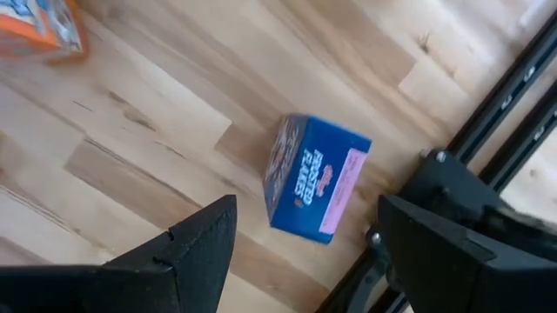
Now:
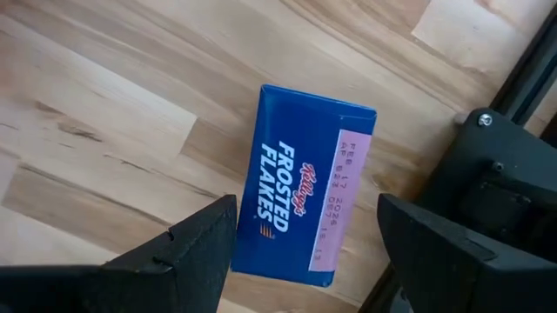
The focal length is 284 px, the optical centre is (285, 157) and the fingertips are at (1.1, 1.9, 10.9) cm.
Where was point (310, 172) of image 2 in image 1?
[330, 170]
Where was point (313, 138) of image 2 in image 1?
[333, 150]
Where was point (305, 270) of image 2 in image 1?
[317, 230]
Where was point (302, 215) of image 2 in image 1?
[320, 196]
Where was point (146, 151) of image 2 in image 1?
[188, 143]
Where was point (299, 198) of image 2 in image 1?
[321, 185]
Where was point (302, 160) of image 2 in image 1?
[326, 162]
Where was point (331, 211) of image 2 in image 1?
[337, 196]
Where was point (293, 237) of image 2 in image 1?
[313, 209]
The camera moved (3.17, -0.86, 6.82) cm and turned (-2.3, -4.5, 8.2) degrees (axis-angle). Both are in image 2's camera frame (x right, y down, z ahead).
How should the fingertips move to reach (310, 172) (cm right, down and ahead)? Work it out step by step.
Match in image 1: (330, 170)
Lens distortion: small
With the camera's turn undone = (330, 170) rotated by (2.3, 4.5, -8.2) degrees = (354, 150)
Parallax in x = 354 - 310 = 44 px
Pixels from centre = 354 - 285 = 69 px
Depth = (focal length * move right - pixels from centre * move ahead) / parallax = (284 * 3.17 - 69 * 6.82) / 44 = (900.28 - 470.58) / 44 = 429.7 / 44 = 9.8 cm
Right of the camera = (x - centre x) * depth / focal length = (310 - 285) * 9.8 / 284 = 0.9 cm
Down from the camera = (y - centre y) * depth / focal length = (172 - 157) * 9.8 / 284 = 0.5 cm
Offset = (right, down, depth) - fingertips = (0.9, 0.5, 9.8) - (1.1, 1.9, 10.9) = (-0.2, -1.4, -1.1) cm
Between the fingers? maybe
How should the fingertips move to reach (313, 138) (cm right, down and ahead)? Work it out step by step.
Match in image 1: (333, 150)
Lens distortion: small
With the camera's turn undone = (333, 150) rotated by (2.3, 4.5, -8.2) degrees = (354, 130)
Parallax in x = 354 - 313 = 41 px
Pixels from centre = 354 - 285 = 69 px
Depth = (focal length * move right - pixels from centre * move ahead) / parallax = (284 * 3.17 - 69 * 6.82) / 41 = (900.28 - 470.58) / 41 = 429.7 / 41 = 10.5 cm
Right of the camera = (x - centre x) * depth / focal length = (313 - 285) * 10.5 / 284 = 1.0 cm
Down from the camera = (y - centre y) * depth / focal length = (138 - 157) * 10.5 / 284 = -0.7 cm
Offset = (right, down, depth) - fingertips = (1.0, -0.7, 10.5) - (1.1, 1.9, 10.9) = (-0.1, -2.6, -0.4) cm
Between the fingers? no
